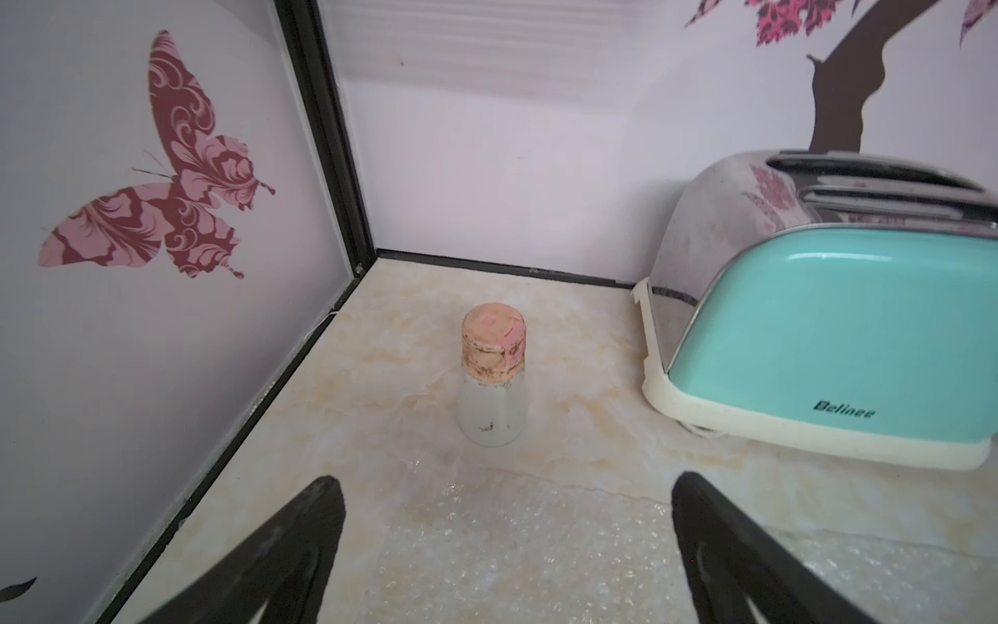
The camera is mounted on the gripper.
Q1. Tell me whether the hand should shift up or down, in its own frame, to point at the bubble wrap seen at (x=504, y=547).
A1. down

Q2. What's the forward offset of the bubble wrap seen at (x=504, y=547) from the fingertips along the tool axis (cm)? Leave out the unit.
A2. 8.8

